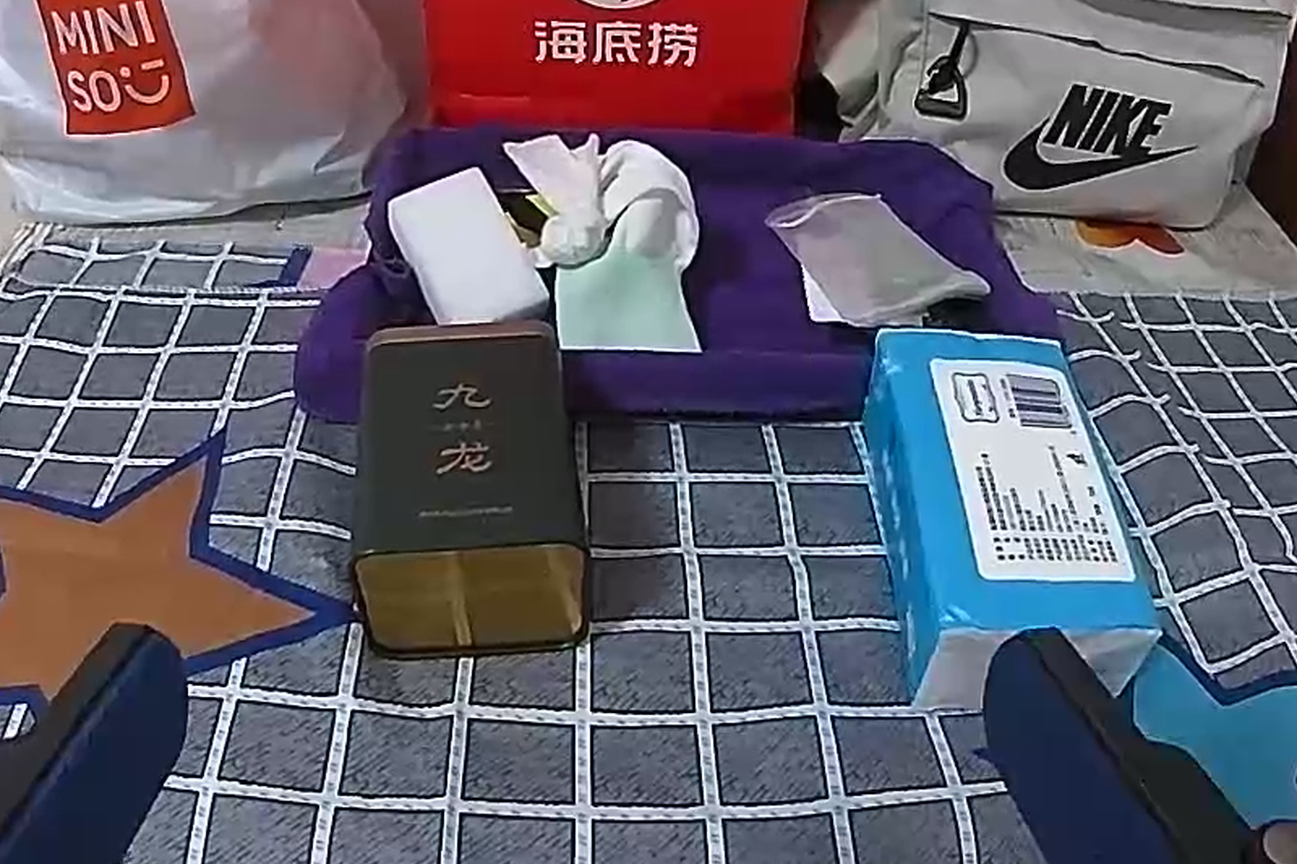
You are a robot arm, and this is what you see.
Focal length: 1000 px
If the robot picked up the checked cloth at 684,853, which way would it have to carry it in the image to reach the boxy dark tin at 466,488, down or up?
up
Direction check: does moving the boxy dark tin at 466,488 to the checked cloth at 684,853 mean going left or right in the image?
right
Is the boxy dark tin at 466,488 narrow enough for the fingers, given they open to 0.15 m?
yep
